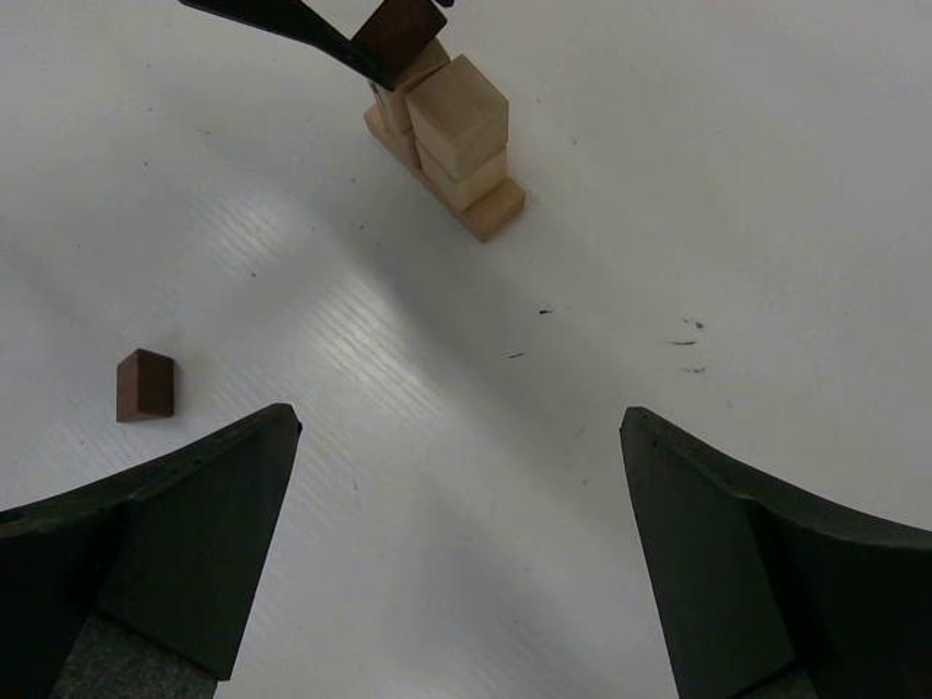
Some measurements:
Query: How far forward along the gripper's axis does the brown block at (147, 372) sit relative to the gripper's fingertips? A rough figure will do. Write numbers in words.
Result: eight centimetres
Query: If you want to line up with the brown block at (147, 372), is it a left or a right move?
Result: left
Query: The cube at (468, 190): still ahead of the fingertips after they advance 8 centimetres in the direction they face? (Y/N)
Result: Y
